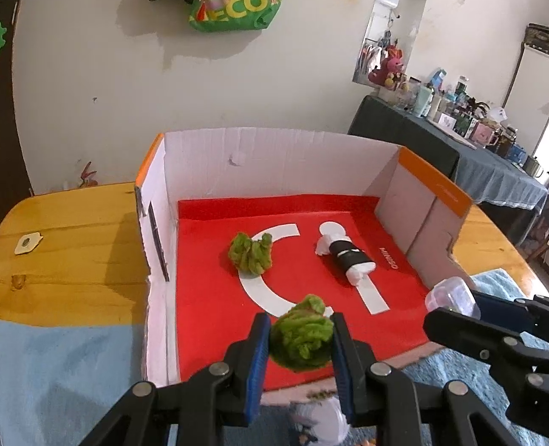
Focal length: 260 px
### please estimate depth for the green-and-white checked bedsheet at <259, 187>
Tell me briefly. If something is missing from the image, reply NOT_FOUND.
NOT_FOUND

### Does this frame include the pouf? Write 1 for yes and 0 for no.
0

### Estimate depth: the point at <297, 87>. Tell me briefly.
The point at <297, 87> lies at roughly 111.1 cm from the camera.

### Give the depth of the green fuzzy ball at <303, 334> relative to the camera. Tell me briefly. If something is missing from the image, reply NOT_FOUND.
The green fuzzy ball at <303, 334> is at a depth of 9.7 cm.

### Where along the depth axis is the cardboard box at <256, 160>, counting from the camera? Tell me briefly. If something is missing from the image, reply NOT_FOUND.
In camera coordinates, the cardboard box at <256, 160> has a depth of 27.3 cm.

